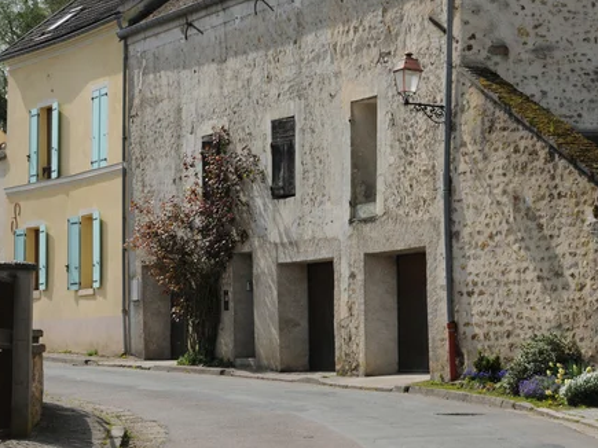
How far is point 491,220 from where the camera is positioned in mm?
19007

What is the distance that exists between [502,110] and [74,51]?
1388cm

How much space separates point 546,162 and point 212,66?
950 cm

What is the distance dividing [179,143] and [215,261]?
2.90 m

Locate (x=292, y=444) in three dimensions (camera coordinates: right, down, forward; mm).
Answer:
(-60, 1932, 12611)

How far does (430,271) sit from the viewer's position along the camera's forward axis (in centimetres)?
2042

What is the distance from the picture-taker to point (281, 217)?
78.7 feet

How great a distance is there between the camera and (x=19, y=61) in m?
32.2

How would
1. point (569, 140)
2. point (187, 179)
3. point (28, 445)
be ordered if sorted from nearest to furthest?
point (28, 445), point (569, 140), point (187, 179)

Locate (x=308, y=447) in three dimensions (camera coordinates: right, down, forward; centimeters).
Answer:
(8, 192, 1235)

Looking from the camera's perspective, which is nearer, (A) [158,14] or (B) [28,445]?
(B) [28,445]

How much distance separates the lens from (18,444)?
12057mm

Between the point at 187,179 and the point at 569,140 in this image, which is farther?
the point at 187,179

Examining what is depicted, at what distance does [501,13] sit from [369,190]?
11.9ft

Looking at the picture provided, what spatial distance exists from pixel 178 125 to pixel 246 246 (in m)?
3.26

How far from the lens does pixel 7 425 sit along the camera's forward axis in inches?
488

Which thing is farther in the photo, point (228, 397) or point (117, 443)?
point (228, 397)

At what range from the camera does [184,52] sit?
26567 millimetres

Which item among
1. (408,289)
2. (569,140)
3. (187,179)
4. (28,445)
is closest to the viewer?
(28,445)

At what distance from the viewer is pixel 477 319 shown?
63.4 ft

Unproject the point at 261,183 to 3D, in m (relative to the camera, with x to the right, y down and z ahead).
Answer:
(-0.63, -0.69, 24.41)

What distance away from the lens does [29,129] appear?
31744mm

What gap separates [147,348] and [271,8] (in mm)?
7301
